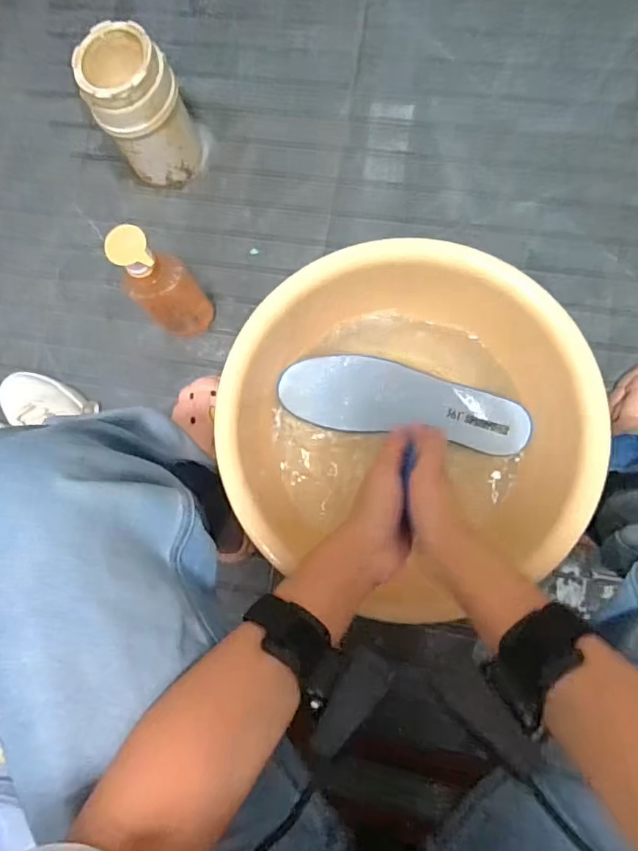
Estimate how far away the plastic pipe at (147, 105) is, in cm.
71.2
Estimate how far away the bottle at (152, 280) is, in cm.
64.8
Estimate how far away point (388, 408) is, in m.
0.515
